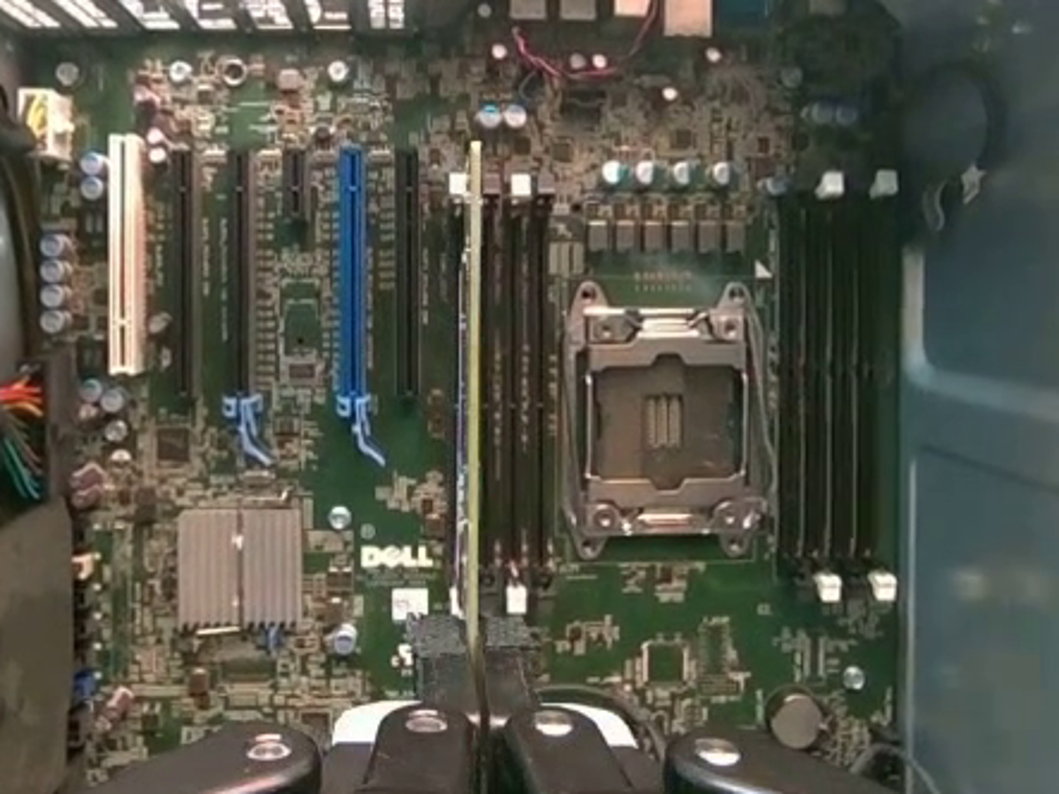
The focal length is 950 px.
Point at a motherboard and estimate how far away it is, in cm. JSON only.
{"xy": [632, 371], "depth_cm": 35.2}
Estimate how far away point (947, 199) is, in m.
0.330
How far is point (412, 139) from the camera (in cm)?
35.2
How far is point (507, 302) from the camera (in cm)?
35.1
